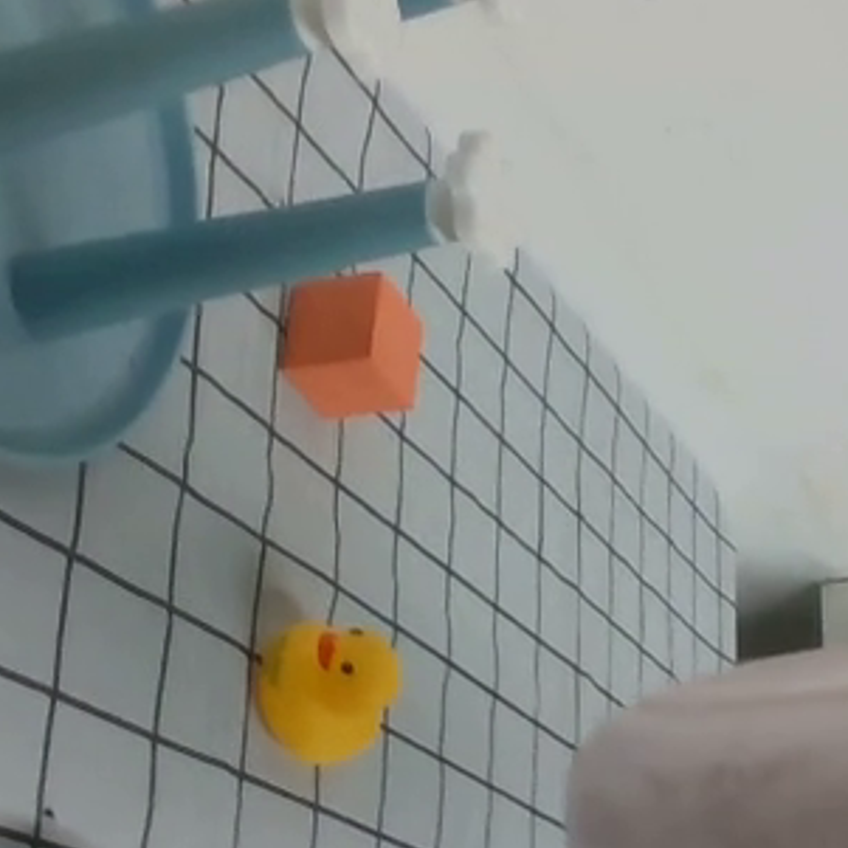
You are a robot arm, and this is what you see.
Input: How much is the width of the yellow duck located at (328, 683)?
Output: 4.4 centimeters.
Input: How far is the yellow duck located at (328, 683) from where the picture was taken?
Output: 54.4 centimeters.
